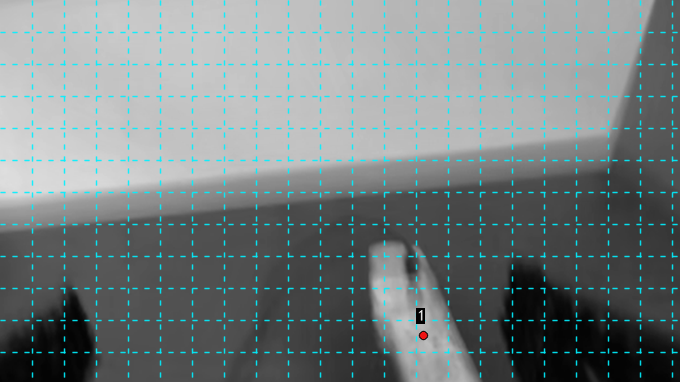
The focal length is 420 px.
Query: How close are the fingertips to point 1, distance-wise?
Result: about 39.4 centimeters
